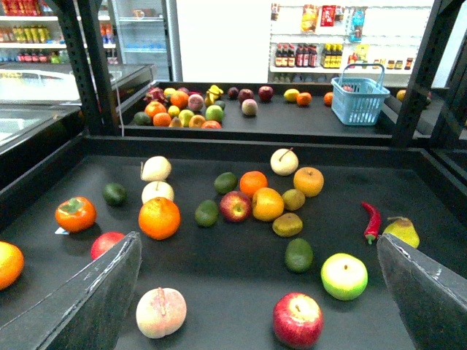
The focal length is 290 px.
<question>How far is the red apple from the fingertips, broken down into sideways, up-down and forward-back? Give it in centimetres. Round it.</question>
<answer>right 9 centimeters; down 35 centimeters; forward 21 centimeters</answer>
